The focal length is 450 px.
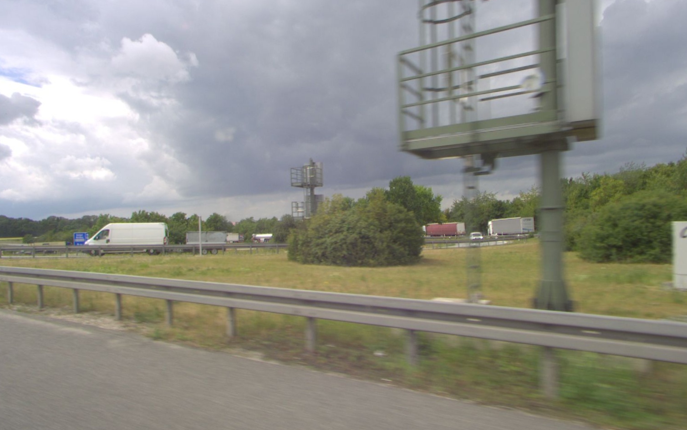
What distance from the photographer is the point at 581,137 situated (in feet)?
19.3

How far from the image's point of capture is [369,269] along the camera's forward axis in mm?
19524

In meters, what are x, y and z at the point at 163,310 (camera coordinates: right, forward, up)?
(-3.35, 8.22, -1.71)

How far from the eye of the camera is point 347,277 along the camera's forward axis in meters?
15.0

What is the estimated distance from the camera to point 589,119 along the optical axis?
485 centimetres

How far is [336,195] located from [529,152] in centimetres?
1759

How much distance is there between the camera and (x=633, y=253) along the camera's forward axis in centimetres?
2099

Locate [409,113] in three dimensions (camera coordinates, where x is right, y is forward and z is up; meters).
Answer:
(0.89, 6.10, 1.32)

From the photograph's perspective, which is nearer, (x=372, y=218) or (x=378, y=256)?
(x=378, y=256)

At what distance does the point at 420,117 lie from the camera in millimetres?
6617

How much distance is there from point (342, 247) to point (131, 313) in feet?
45.0

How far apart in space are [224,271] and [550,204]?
1320cm

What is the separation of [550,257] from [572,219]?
40520 mm

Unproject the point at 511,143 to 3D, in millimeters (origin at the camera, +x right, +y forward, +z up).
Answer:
(2171, 5868, 886)

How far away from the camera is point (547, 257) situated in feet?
18.2

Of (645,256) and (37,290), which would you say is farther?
(645,256)

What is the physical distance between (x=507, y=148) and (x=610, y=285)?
10.1m

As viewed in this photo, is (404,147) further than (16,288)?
No

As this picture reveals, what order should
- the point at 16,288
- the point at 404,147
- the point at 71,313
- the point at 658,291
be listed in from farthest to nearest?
the point at 658,291 > the point at 16,288 > the point at 71,313 > the point at 404,147

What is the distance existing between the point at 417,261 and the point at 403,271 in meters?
5.41

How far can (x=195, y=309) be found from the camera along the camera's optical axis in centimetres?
820

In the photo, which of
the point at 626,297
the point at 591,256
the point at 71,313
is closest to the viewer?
the point at 71,313

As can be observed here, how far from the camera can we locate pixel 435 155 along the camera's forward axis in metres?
6.39
